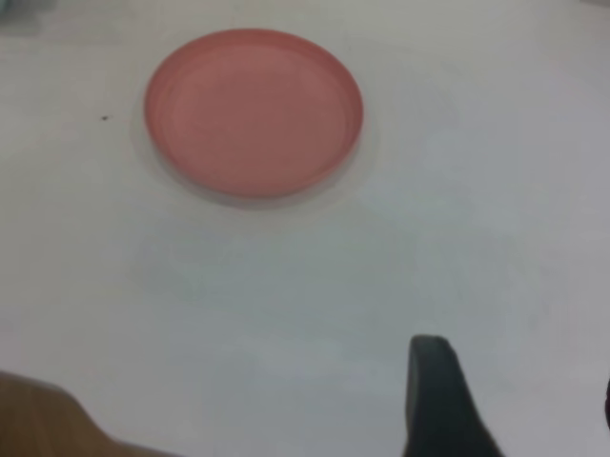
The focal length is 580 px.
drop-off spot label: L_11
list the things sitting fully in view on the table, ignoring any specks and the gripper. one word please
plate
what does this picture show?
a reddish-pink round plate sits on a pale tabletop, with a dark gripper finger poking in from the bottom.
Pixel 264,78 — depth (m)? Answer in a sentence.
The depth is 0.581 m.
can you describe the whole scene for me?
it's a view down onto a pale, mostly bare table with a round reddish-pink plate toward the upper left. a dark gripper finger comes in from the bottom right, and something brown shows at the lower left corner. there's also a tiny dark speck on the table left of the plate.
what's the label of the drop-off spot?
it's L_11
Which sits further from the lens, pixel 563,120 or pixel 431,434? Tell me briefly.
Farther: pixel 563,120
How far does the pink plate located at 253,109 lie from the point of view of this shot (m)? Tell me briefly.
0.559 m from the camera.
